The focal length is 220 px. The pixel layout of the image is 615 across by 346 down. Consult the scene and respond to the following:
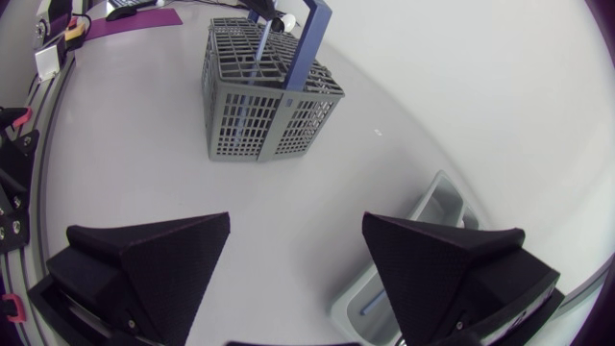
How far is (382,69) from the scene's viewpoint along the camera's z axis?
68.7 cm

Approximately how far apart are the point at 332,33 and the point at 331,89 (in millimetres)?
719

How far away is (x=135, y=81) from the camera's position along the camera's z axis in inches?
11.61

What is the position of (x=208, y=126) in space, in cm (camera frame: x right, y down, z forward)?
(-11.7, -4.6, 26.2)

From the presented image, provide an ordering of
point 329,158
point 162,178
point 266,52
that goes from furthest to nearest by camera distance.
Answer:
point 329,158, point 266,52, point 162,178

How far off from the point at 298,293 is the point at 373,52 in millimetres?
777

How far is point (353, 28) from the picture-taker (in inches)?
28.13

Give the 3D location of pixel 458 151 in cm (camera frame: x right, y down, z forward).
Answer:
(50.7, -3.3, 55.7)

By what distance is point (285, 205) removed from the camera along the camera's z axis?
265mm

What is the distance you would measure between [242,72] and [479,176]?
0.71 meters

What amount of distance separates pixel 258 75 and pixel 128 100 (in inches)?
9.52

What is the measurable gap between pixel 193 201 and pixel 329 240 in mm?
166

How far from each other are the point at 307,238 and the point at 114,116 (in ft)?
1.07

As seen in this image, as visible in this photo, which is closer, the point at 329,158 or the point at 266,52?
the point at 266,52

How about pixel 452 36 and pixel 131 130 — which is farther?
pixel 452 36

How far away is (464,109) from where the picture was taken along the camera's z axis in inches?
20.06

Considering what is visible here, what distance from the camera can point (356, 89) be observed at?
593 millimetres

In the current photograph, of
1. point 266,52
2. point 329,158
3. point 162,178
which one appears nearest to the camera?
point 162,178

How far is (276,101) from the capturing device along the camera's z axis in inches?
8.62

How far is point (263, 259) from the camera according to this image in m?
0.21

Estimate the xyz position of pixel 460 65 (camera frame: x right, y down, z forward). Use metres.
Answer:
(0.489, -0.290, 0.478)

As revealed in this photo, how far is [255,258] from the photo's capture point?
208 millimetres

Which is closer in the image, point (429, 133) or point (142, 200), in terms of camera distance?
point (142, 200)
